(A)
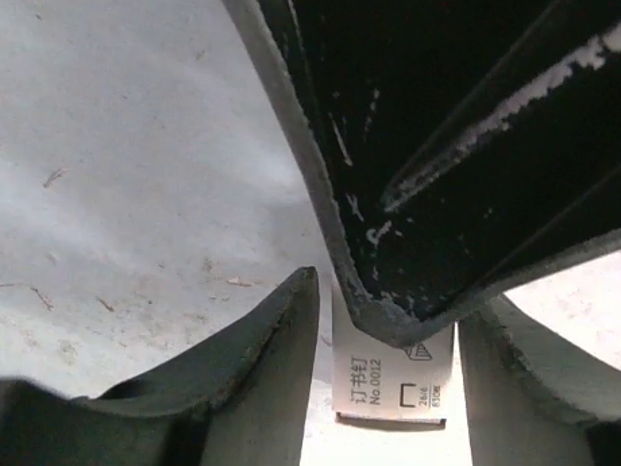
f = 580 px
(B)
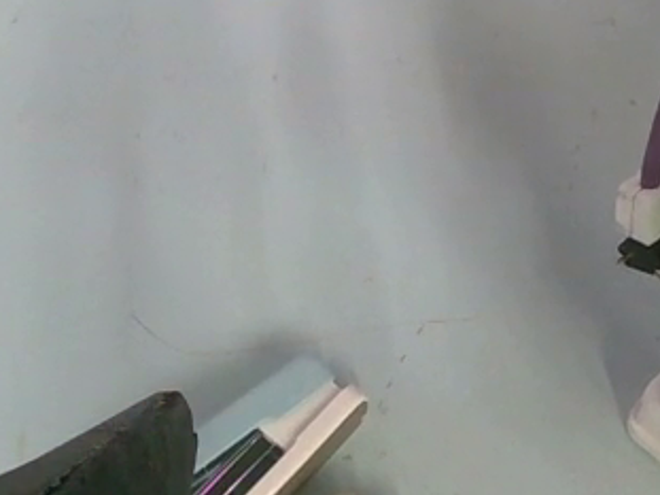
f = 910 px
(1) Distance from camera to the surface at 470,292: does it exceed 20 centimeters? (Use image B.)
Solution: Yes
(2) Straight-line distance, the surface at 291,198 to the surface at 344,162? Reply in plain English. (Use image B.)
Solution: About 3.8 centimeters, straight-line.
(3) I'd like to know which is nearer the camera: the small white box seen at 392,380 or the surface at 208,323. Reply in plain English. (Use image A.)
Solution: The small white box seen at 392,380 is closer to the camera.
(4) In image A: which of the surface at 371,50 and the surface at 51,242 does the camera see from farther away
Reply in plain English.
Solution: The surface at 51,242 is deeper.
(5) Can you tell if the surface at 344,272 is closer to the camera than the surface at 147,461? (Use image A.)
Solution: No
